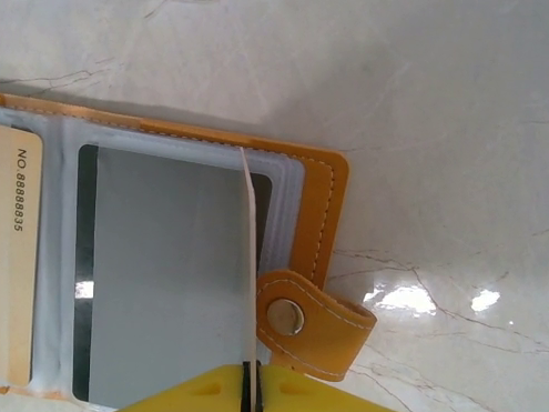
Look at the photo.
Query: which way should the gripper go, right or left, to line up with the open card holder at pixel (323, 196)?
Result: Right.
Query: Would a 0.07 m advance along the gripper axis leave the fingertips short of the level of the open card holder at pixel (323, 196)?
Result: No.
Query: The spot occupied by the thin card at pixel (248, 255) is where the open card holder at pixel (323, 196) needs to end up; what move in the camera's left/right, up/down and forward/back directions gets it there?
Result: Left 0.020 m, down 0.016 m, forward 0.000 m.
